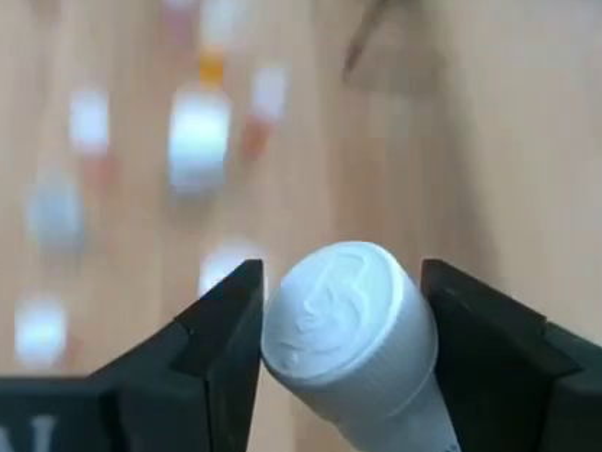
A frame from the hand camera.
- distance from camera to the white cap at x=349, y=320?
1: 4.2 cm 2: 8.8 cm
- 2
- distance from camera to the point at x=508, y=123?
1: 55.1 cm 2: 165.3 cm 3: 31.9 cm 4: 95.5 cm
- 3
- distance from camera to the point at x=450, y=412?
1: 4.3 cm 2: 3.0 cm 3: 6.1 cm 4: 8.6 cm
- 4
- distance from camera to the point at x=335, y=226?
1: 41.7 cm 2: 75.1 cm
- 1
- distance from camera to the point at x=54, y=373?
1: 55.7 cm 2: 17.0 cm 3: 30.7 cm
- 3
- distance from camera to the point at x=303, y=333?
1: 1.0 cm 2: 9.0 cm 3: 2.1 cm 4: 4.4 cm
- 2
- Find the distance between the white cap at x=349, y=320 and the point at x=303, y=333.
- 0.9 cm
